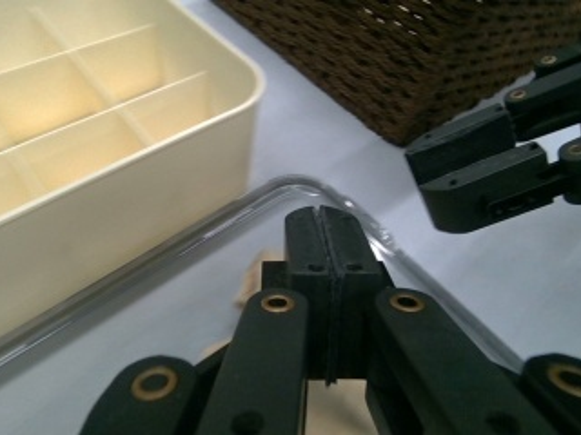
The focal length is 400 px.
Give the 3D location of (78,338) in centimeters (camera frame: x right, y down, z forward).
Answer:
(-10.2, 5.8, 18.6)

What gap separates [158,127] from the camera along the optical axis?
23.7 cm

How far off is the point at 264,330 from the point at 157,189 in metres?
0.145

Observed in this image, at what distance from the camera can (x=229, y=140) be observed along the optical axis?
0.629 ft

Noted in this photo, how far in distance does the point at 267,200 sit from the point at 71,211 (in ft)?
0.386

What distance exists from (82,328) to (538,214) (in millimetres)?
280

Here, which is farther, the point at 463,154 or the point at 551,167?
the point at 463,154

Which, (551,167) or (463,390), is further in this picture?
(551,167)

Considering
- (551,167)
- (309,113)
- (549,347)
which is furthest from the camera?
(309,113)

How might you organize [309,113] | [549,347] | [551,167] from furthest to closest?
1. [309,113]
2. [549,347]
3. [551,167]

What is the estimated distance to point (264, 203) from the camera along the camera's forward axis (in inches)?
9.59

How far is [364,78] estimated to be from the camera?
275 mm

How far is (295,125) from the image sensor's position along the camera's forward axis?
288mm

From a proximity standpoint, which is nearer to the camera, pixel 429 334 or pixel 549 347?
pixel 429 334

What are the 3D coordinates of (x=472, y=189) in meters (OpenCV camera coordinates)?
(0.061, -0.009, 0.134)

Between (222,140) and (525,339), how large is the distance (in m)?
0.188

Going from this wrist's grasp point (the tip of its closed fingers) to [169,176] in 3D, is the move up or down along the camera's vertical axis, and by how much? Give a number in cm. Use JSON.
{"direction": "up", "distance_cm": 2.6}

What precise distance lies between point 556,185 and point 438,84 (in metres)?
0.142

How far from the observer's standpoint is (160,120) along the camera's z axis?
234mm

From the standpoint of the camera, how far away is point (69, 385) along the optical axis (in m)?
0.174

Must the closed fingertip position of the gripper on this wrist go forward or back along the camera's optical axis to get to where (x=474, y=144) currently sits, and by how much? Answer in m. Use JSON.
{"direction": "forward", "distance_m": 0.043}

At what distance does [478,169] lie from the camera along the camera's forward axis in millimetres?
135

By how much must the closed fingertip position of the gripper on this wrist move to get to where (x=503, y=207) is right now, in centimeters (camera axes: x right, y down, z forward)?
(6.7, -1.1, 2.3)

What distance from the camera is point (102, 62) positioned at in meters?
0.252

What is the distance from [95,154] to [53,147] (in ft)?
0.078

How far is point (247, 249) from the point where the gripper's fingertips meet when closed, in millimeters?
115

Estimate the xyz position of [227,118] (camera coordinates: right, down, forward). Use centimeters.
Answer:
(-2.9, -4.5, 17.8)
